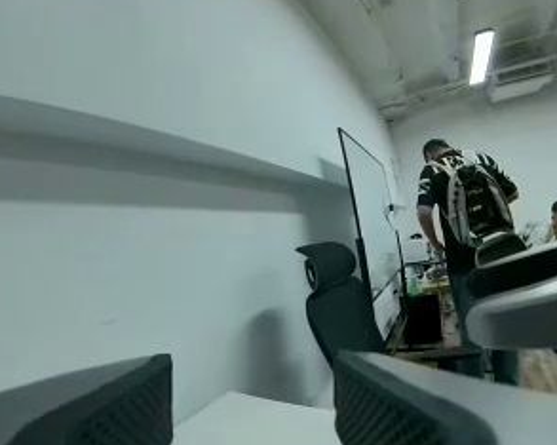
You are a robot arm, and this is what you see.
Please compare pixel (362,221) and pixel (223,316) and say which is nearer to the camera.
Pixel (223,316)
what depth is pixel (40,2) at
[cm] No need to be exact.
38 centimeters
Less than 100 centimeters between the lens and pixel (101,251)?
Yep
From where this photo was taken, how far away is pixel (409,396) (cm)? No need to be exact.
7 centimeters
Does pixel (192,253) appear deeper in the image than pixel (409,227)?
Nope
Straight-line distance, pixel (192,253) to pixel (409,396) (cm)? No need to be exact.
85 centimeters
